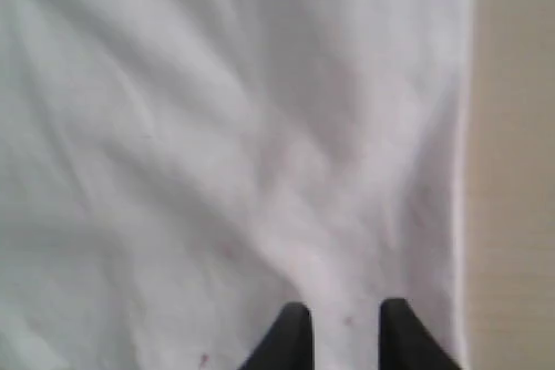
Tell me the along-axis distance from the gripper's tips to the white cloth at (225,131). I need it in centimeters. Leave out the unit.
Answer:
4.9
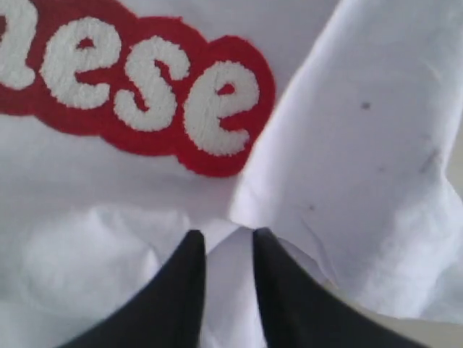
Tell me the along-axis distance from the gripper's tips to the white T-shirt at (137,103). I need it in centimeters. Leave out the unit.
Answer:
7.5
